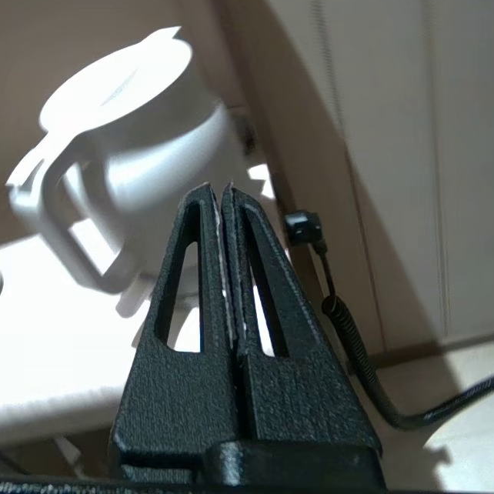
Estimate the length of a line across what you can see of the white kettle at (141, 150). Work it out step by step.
True size ≈ 16.3 cm
Edges: (43, 237), (210, 91)
Size in the image = √((210 − 43)² + (237 − 91)²) = 222 px
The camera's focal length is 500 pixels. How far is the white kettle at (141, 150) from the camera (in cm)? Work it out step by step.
Distance from the camera = focal length × true size / size in the image = 500 × 16.3 / 222 = 36.7 cm
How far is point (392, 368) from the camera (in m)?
1.15
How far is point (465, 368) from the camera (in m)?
1.07
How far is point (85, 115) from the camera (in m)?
0.36
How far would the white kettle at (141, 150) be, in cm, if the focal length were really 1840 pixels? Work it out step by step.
Distance from the camera = focal length × true size / size in the image = 1840 × 16.3 / 222 = 135.1 cm
